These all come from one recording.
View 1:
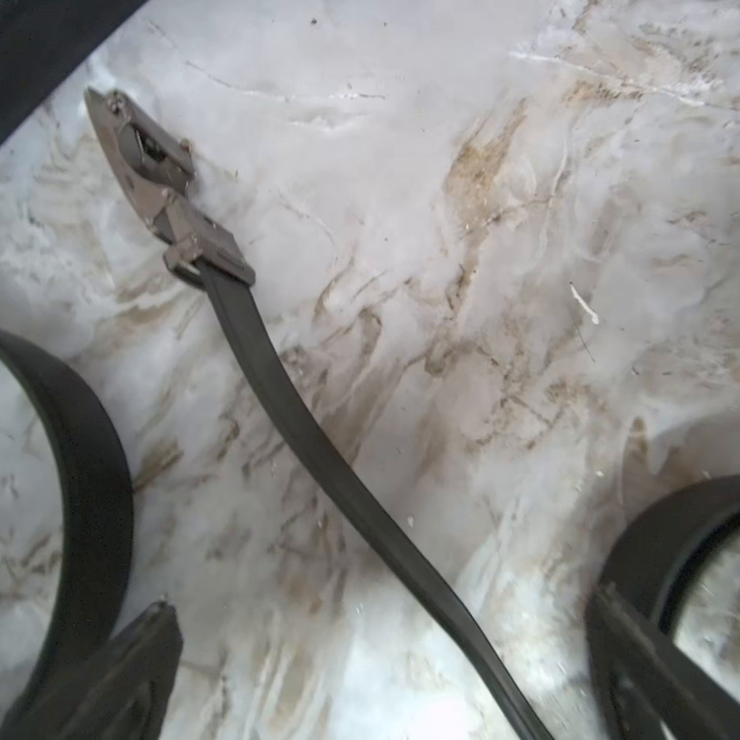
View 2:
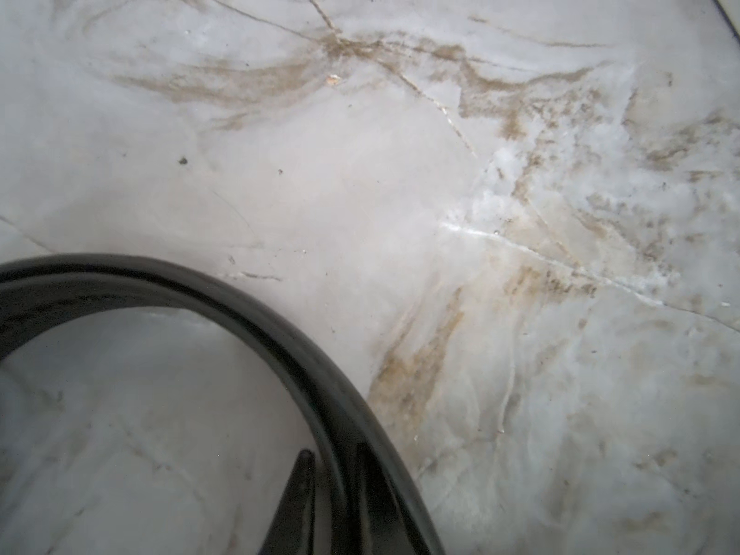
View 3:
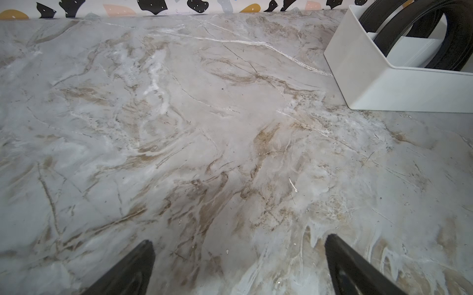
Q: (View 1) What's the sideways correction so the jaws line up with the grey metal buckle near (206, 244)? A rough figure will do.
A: Should be 2 inches left.
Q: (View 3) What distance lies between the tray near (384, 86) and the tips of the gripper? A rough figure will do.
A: I'd put it at 12 inches.
